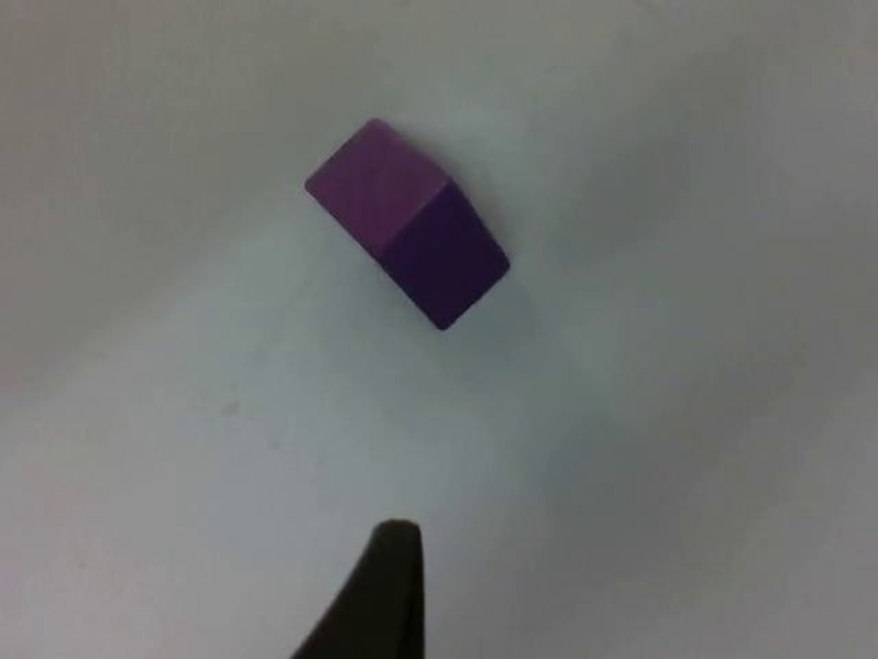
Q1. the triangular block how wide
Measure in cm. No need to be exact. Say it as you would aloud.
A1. three centimetres

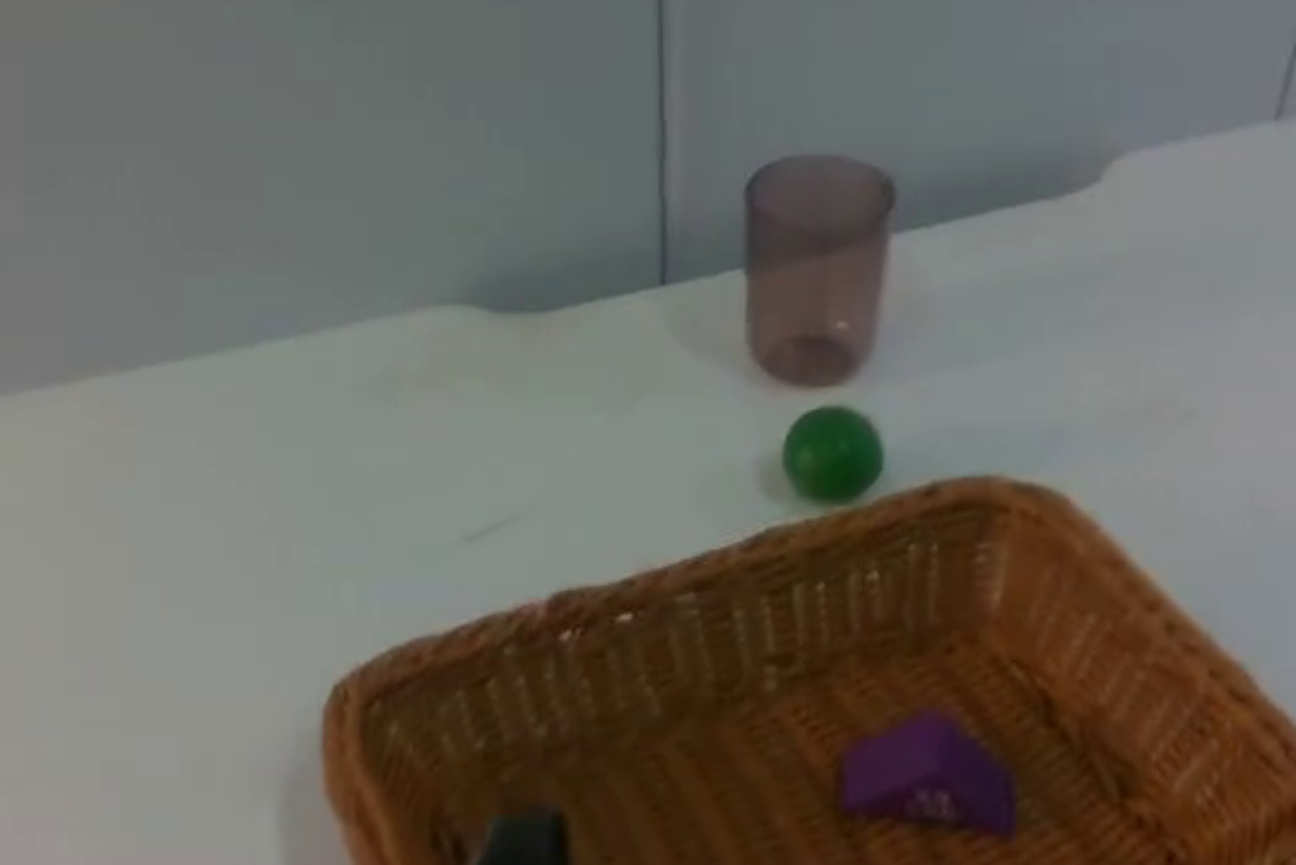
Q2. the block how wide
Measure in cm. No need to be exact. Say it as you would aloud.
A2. four centimetres

